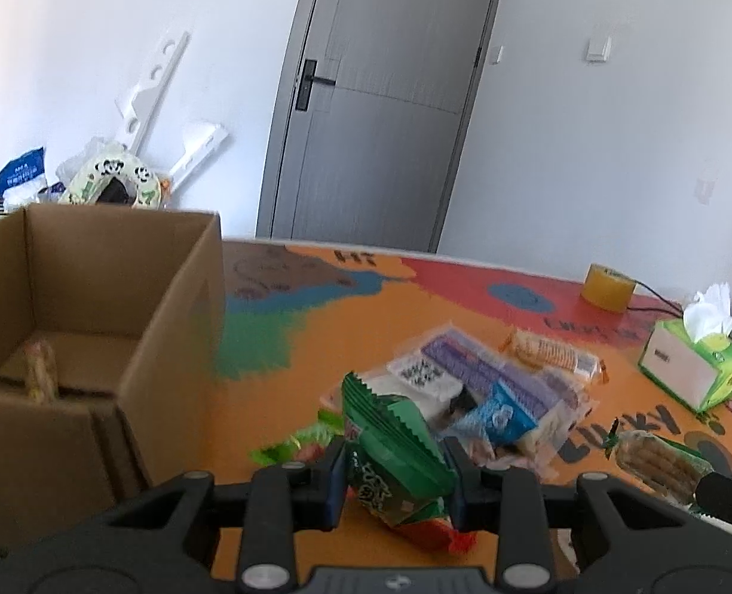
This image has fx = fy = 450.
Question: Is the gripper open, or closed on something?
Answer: It is closed on a green packet.

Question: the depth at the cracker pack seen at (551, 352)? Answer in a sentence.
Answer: Relative to the camera, the cracker pack seen at (551, 352) sits at a depth of 0.360 meters.

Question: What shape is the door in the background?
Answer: Tall and rectangular

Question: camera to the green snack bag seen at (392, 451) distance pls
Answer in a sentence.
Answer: The green snack bag seen at (392, 451) lies at roughly 0.123 meters from the camera.

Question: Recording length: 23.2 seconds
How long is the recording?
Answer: 23.2 seconds

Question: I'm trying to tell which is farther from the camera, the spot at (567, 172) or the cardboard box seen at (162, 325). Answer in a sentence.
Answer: Of the spot at (567, 172) and the cardboard box seen at (162, 325), the more remote from the camera is the spot at (567, 172).

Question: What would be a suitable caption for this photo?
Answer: A gripper holds a green snack packet over a colourfully painted table beside a cardboard box.

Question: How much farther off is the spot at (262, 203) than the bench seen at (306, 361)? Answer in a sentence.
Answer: Relative to the camera, the spot at (262, 203) is deeper than the bench seen at (306, 361) by 1.557 meters.

